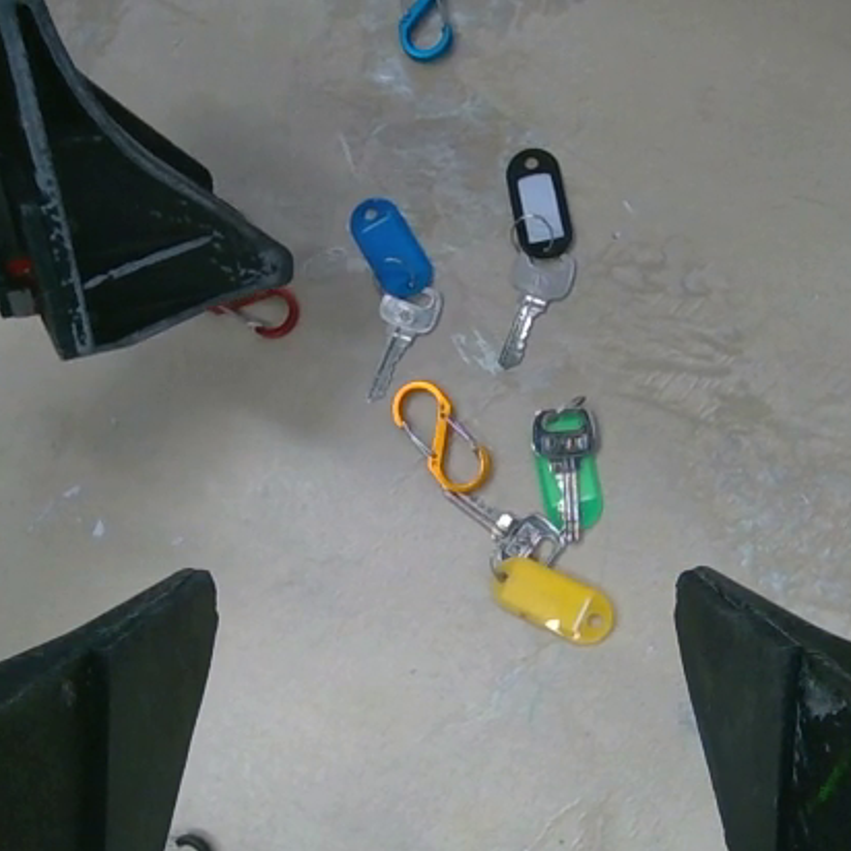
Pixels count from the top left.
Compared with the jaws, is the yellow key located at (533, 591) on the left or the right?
right
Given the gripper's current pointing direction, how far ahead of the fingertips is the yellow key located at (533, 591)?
0.087 m
